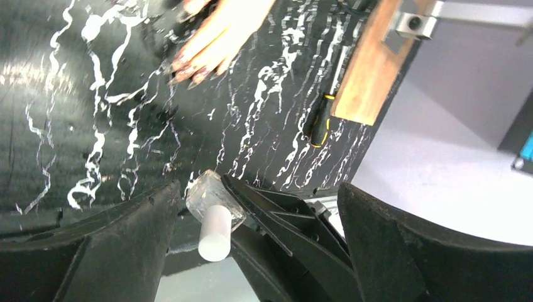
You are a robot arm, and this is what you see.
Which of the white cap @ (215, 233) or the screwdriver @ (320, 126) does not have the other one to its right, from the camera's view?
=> the screwdriver
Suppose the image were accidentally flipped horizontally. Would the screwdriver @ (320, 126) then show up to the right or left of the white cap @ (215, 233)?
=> left
